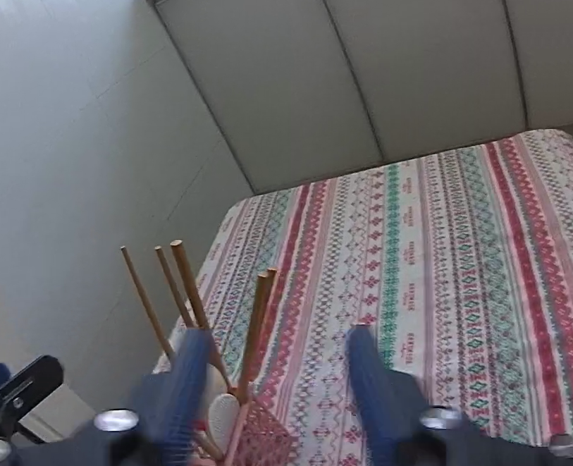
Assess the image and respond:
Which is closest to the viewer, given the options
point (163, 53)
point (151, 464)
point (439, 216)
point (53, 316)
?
point (151, 464)

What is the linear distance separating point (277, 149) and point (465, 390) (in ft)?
3.07

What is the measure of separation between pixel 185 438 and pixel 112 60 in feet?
2.98

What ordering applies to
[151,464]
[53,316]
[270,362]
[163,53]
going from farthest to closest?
[163,53] → [53,316] → [270,362] → [151,464]

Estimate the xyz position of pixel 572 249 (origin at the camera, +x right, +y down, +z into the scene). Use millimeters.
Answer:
(324, 19, 416)

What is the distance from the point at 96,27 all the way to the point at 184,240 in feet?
1.68

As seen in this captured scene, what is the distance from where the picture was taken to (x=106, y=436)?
0.225 feet

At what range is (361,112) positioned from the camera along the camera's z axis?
1.07m

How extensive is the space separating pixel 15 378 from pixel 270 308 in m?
0.40

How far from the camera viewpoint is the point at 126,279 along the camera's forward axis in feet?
2.54

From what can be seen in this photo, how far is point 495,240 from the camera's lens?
48.2 centimetres

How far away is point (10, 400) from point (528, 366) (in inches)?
15.62

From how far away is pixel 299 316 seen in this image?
1.726 ft

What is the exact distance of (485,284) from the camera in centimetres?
44.5

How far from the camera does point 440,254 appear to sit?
1.662 ft

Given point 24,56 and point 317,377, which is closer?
point 317,377

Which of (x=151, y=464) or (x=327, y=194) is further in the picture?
(x=327, y=194)

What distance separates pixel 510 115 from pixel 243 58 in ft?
2.28

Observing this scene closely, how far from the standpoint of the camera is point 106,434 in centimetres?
6.9

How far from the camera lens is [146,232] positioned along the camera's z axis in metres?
0.85

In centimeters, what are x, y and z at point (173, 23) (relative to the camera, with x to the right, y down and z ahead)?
(-28.7, -53.5, 99.5)

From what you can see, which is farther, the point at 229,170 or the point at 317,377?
the point at 229,170

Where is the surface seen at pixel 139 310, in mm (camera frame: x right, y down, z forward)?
(-280, 149, 789)
